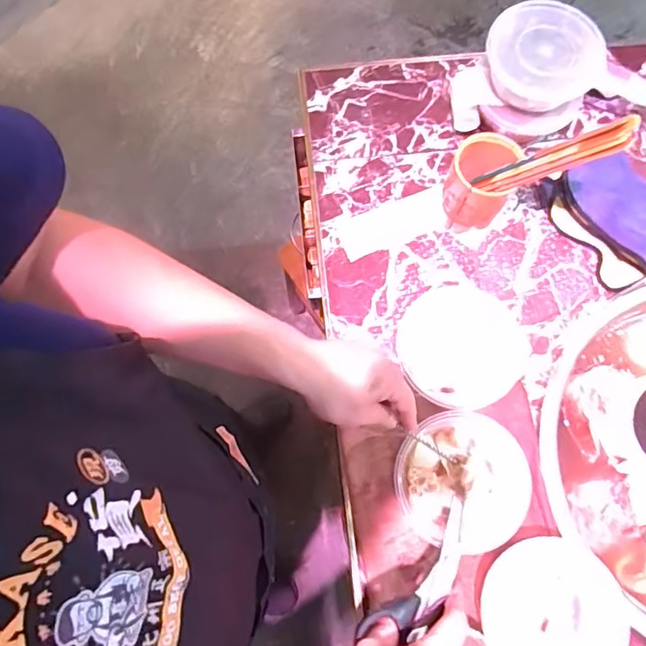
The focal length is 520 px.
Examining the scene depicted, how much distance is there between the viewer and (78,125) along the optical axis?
153.8 cm

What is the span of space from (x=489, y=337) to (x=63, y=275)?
483mm

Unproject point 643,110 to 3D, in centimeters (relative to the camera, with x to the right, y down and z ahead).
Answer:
(46.0, -30.5, 71.1)

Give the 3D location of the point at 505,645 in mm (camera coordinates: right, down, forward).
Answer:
(183, 321, 522)

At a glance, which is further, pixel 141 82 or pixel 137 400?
pixel 141 82

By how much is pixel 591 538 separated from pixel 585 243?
0.370 m

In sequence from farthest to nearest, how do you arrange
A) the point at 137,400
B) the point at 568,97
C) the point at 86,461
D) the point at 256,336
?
1. the point at 568,97
2. the point at 256,336
3. the point at 137,400
4. the point at 86,461

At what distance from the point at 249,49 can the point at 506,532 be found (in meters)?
1.701

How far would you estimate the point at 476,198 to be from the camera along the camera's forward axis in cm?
58.7

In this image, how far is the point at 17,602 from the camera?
0.761 ft

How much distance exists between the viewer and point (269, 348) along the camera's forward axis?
41.7cm

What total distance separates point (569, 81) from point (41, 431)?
2.134ft

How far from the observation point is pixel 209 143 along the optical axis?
161.3cm

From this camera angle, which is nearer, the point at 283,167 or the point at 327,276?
the point at 327,276

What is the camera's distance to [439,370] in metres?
0.633

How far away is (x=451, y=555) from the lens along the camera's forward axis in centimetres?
49.1

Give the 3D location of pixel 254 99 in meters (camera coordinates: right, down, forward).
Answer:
(-0.222, -0.726, 1.655)

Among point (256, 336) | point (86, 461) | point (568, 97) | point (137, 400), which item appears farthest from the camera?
point (568, 97)

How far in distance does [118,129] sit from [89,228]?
1.369 m

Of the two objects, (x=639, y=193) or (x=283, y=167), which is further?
(x=283, y=167)

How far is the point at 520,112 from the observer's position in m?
0.640

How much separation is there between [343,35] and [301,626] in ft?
5.806

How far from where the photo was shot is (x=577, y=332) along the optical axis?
642 mm
